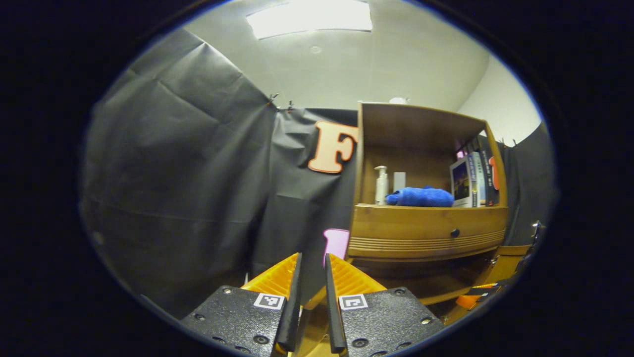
> Is the folded blue towel at pixel (420, 197) in front of the point at (245, 255), as seen from the camera?
yes
> farther from camera: the brown wooden double-door shoe cabinet at pixel (425, 233) than the pump bottle at pixel (381, 184)?
no
> For the point at (381, 176) and the point at (428, 195), how much farther from the camera is the first (inches)? No need to be exact.
10 inches
> Identify the one closer to the camera: the point at (341, 238) or the point at (325, 117).
the point at (341, 238)
> I want to know how far the point at (194, 202) is from the camera. (in inches) No need to be exact.
15 inches
